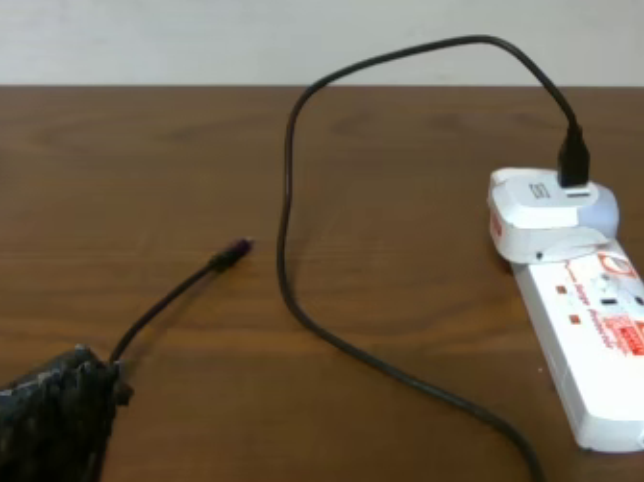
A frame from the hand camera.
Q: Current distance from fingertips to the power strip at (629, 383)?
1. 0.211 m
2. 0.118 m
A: 1
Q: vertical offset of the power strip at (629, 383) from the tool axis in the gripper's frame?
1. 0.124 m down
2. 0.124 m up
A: 1
